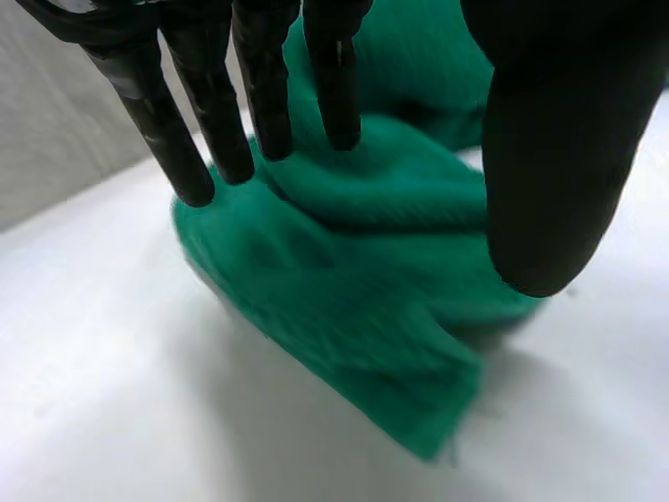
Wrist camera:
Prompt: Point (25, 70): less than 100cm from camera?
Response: Yes

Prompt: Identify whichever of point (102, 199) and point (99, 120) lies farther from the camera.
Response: Point (99, 120)

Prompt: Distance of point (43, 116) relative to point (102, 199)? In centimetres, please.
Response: About 17.5cm

